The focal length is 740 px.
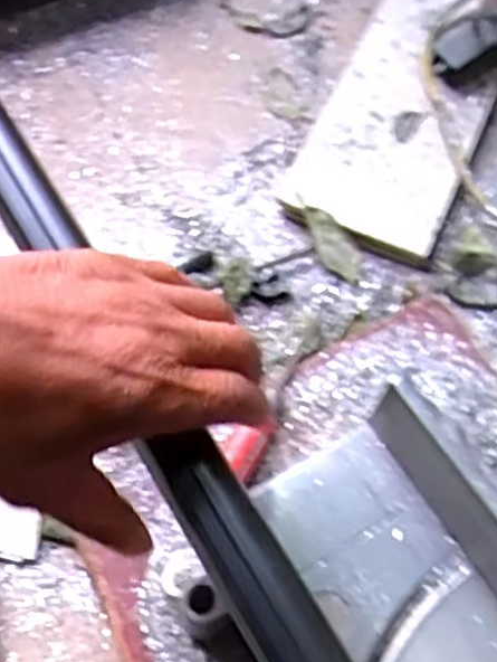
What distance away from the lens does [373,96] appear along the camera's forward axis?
0.648 meters

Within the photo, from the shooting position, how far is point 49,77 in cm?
67.6

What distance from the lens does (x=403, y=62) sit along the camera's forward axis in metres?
0.670

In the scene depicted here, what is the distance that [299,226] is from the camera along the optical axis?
0.603m

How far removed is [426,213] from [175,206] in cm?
20.8

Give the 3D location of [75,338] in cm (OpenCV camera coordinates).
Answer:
(-6.6, 0.3, 28.3)

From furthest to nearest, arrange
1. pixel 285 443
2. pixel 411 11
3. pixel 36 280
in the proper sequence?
pixel 411 11, pixel 285 443, pixel 36 280

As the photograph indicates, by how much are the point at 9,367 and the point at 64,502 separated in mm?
71

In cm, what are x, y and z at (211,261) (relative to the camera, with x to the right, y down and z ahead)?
(-2.9, -5.6, 59.3)

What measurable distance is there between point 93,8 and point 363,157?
0.291m

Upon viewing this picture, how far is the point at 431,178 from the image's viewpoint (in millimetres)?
612

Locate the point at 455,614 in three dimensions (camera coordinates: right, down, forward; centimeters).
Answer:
(10.9, 14.9, 39.1)

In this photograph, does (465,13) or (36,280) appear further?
(465,13)

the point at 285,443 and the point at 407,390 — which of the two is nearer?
the point at 407,390

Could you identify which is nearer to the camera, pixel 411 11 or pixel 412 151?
pixel 412 151

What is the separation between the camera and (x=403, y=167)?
621 mm

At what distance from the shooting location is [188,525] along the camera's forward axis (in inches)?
12.81

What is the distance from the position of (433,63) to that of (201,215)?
0.254 meters

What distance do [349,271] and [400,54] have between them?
0.751 ft

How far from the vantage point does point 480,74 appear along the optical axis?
0.649 m

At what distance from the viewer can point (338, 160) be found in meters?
0.619

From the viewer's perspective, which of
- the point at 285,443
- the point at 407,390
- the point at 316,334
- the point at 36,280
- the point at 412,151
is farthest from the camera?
the point at 412,151

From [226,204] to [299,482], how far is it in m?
0.284
